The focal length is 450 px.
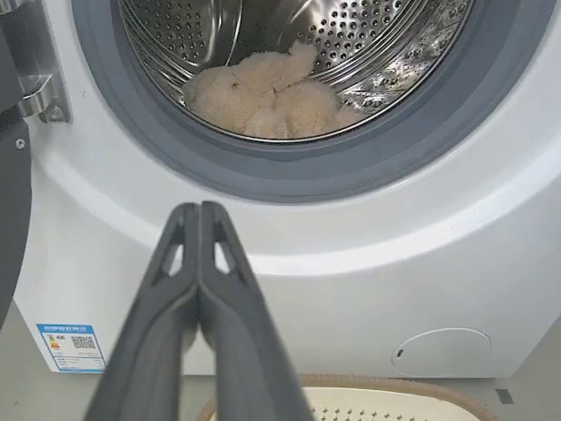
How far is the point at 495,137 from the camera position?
15.63 inches

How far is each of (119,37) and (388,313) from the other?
15.48 inches

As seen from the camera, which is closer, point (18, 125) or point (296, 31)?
point (18, 125)

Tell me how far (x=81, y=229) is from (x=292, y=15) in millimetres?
468

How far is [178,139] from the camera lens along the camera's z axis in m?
0.381

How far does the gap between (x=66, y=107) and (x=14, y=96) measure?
0.060 m

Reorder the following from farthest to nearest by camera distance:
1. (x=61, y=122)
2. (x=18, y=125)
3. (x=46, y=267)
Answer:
(x=46, y=267) > (x=61, y=122) > (x=18, y=125)

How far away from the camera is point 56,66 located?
0.315m

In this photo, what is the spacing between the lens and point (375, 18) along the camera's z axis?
688mm

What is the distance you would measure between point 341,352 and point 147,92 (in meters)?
0.383

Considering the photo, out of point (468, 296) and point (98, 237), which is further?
point (468, 296)

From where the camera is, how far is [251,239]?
45.2cm

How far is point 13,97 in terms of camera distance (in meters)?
0.277

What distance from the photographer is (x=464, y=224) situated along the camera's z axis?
1.444 feet

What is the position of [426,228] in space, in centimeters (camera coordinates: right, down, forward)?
(13.7, 1.7, 45.4)

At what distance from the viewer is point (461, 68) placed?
15.35 inches

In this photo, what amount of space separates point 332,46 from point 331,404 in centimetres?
51.2

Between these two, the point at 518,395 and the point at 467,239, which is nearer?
the point at 467,239

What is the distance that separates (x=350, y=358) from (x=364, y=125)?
29.1cm

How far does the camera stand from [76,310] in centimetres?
48.3

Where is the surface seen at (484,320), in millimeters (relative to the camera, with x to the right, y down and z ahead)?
(221, 122, 533)

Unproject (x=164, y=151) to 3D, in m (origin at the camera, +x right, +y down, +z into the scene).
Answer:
(-0.104, -0.051, 0.378)

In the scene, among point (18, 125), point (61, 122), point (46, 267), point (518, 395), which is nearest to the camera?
point (18, 125)
